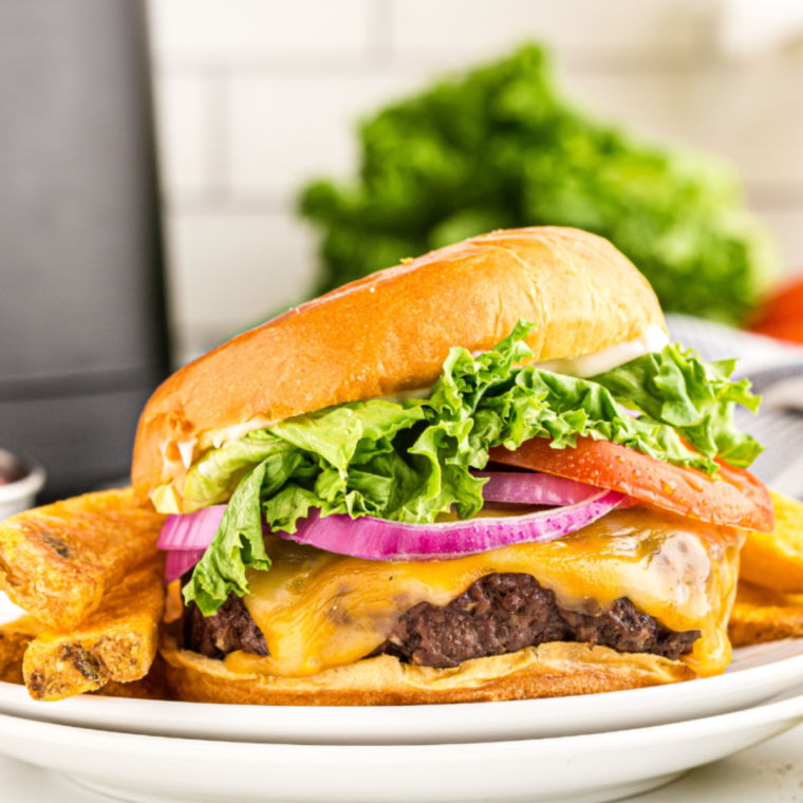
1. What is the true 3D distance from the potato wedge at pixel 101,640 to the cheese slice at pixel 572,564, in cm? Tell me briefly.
It's about 9.5 cm.
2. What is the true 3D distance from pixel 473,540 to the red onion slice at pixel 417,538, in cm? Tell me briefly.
It's about 1.1 cm.
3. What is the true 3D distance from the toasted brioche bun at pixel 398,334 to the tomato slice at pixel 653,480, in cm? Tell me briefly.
It's about 6.0 cm.
